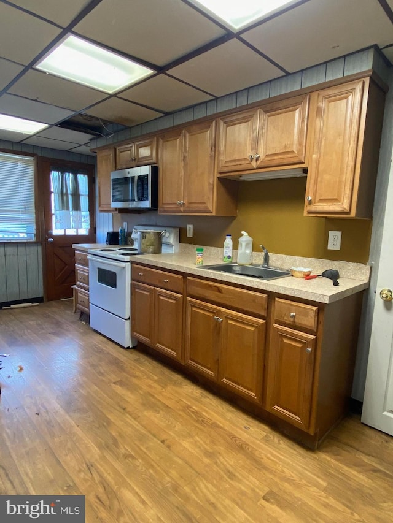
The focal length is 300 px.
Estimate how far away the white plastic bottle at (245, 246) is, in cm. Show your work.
Opposite edges: (245, 231), (244, 265)
Actual size ~ 28.0 cm
Apparent size = sqrt((245 - 244)**2 + (265 - 231)**2) = 34 px
Depth = focal length * actual size / apparent size = 300 * 28.0 / 34 = 247.1 cm
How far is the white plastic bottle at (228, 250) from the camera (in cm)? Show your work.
Opposite edges: (228, 234), (227, 262)
Actual size ~ 24.8 cm
Apparent size = sqrt((228 - 227)**2 + (262 - 234)**2) = 28 px
Depth = focal length * actual size / apparent size = 300 * 24.8 / 28 = 265.7 cm
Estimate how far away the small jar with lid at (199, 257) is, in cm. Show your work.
Opposite edges: (199, 247), (199, 265)
Actual size ~ 14.3 cm
Apparent size = 265 - 247 = 18 px
Depth = focal length * actual size / apparent size = 300 * 14.3 / 18 = 238.3 cm
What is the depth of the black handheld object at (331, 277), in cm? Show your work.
Opposite edges: (321, 276), (339, 276)
Actual size ~ 11.8 cm
Apparent size = 339 - 321 = 18 px
Depth = focal length * actual size / apparent size = 300 * 11.8 / 18 = 196.7 cm
